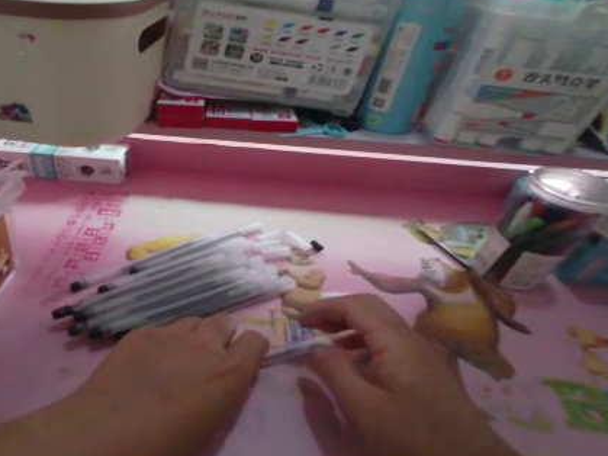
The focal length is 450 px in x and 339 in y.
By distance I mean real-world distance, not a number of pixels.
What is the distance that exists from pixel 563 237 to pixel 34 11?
1.443 ft

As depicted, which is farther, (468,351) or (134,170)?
(134,170)

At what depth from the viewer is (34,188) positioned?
462 mm

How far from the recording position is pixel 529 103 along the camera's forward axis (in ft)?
1.13

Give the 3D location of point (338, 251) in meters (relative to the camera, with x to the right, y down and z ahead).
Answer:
(0.029, 0.027, 0.464)

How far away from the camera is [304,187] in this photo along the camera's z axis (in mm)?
573

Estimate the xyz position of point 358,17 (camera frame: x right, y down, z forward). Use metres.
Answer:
(0.043, -0.205, 0.313)

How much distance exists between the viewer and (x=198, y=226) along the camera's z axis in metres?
0.46

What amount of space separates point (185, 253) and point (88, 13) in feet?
0.90

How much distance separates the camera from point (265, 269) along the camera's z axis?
416 millimetres

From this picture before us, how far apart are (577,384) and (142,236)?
36.7cm

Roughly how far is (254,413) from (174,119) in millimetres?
279

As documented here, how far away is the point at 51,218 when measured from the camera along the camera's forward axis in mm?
424

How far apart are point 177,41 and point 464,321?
0.38 m

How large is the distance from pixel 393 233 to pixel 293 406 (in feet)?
0.78

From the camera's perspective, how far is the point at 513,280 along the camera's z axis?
456 mm

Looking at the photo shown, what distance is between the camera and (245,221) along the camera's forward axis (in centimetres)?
47.6

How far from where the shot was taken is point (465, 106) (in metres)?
0.35

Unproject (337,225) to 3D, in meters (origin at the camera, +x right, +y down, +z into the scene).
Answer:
(0.032, -0.005, 0.499)
